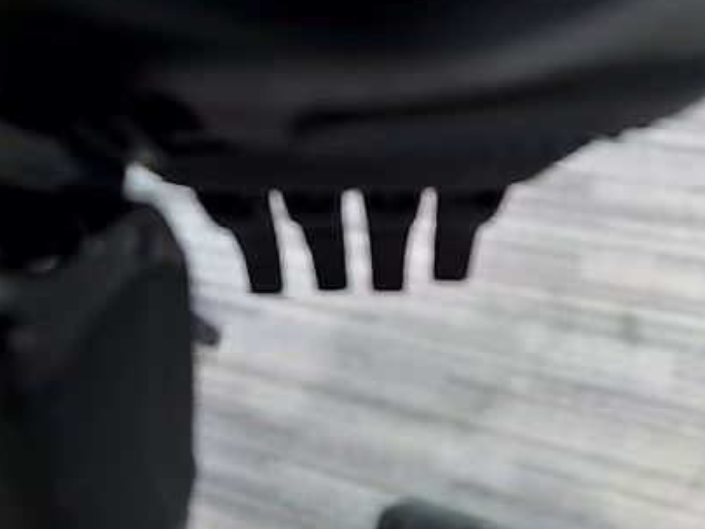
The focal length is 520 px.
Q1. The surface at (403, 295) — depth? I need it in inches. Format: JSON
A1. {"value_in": 24.2}

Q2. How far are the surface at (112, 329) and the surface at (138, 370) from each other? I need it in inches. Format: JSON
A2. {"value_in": 0.6}

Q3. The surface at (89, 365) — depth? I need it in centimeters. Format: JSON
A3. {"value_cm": 13.6}

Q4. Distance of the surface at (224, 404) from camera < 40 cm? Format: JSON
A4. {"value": false}

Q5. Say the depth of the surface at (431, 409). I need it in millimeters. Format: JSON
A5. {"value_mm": 557}

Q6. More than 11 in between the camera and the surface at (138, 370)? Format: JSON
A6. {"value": false}

